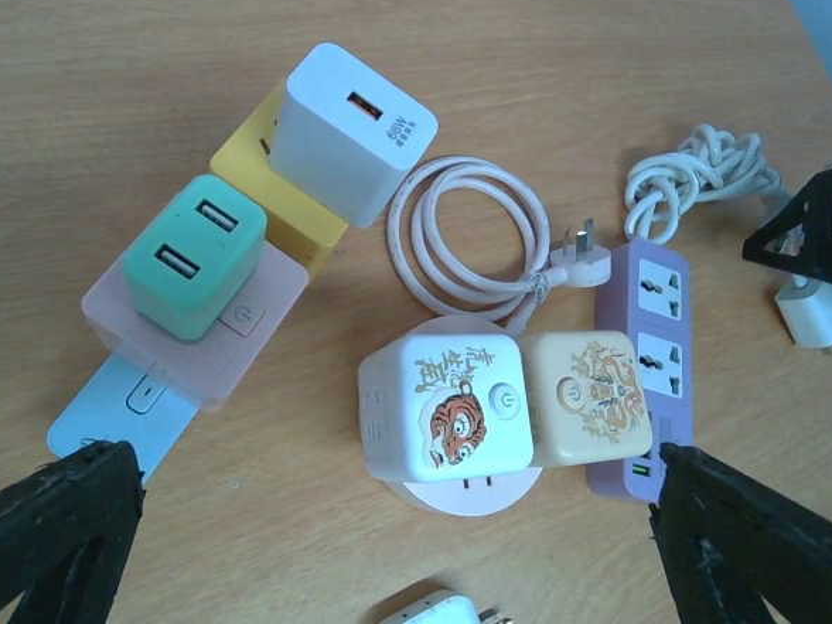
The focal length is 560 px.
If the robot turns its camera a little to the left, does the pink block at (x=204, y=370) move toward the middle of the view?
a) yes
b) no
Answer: a) yes
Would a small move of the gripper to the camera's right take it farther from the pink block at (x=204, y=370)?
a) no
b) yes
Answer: b) yes
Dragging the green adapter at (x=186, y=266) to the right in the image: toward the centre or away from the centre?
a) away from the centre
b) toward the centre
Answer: b) toward the centre
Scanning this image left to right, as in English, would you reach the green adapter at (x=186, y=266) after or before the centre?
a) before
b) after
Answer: a) before
